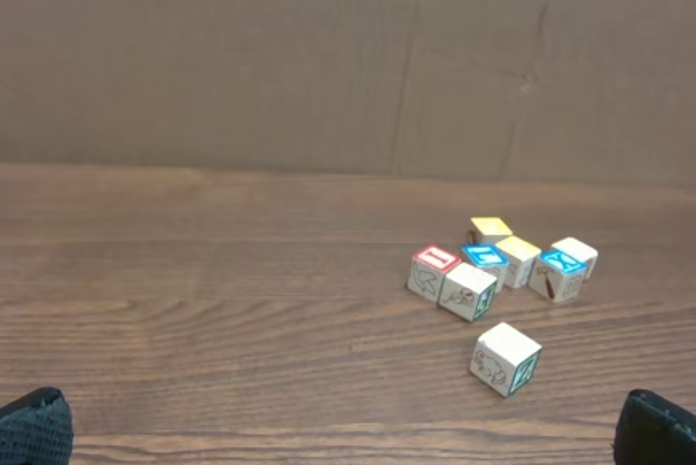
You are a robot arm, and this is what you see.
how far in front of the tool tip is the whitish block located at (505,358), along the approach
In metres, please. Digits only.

0.189

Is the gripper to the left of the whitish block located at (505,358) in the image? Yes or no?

Yes.

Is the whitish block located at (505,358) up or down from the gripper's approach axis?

down

